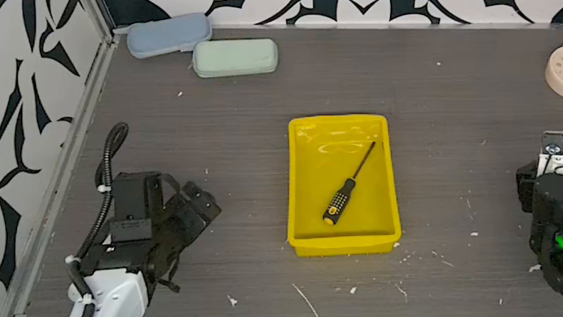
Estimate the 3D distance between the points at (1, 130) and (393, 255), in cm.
69.3
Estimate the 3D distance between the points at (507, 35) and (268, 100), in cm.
57.4
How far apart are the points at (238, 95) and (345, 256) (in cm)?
41.0
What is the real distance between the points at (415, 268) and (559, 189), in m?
0.285
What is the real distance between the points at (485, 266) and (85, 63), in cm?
93.9
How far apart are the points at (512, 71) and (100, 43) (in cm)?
95.0
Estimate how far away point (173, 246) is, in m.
0.736
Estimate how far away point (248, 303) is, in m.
0.852
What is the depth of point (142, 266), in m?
0.602
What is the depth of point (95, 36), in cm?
126.2
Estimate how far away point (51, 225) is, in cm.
96.4
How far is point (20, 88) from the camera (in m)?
0.957
